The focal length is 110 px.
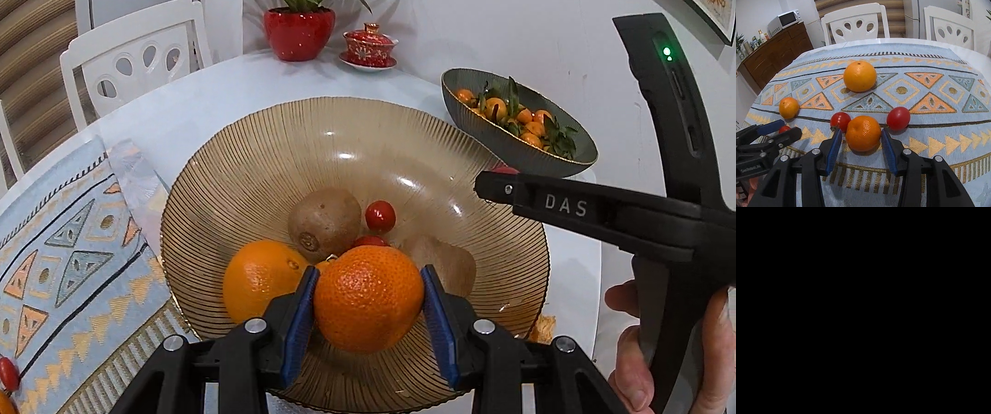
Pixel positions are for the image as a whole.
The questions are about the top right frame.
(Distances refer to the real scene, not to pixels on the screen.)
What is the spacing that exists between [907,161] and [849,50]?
36.0cm

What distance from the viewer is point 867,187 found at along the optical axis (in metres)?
0.10

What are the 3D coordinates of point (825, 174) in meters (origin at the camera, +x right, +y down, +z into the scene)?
(-0.026, 0.050, 0.062)

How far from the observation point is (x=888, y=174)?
10.3cm

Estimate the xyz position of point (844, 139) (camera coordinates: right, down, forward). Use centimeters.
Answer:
(-2.5, 4.9, 14.1)

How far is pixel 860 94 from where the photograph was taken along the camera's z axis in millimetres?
189

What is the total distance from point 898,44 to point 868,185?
0.38 meters

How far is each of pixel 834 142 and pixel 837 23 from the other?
640mm

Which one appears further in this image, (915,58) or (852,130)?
(915,58)

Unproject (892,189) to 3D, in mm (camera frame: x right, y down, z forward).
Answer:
(32, 94, 91)

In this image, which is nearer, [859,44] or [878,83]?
[878,83]

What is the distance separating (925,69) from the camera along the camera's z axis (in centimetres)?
19.6

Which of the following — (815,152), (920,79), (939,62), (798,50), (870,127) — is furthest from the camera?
(798,50)

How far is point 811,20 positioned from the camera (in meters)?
1.30

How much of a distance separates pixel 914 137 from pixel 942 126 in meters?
0.05

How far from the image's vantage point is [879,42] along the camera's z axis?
1.152 ft

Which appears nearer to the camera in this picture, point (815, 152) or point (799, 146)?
point (815, 152)

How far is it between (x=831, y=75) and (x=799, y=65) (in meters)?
0.20

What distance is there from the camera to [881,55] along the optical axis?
0.26 m

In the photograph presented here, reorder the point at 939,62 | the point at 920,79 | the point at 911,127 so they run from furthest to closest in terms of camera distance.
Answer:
the point at 939,62, the point at 920,79, the point at 911,127

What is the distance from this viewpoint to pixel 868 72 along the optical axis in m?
0.17

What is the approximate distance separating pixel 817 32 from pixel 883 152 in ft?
6.67

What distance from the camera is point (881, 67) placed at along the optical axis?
0.733 ft
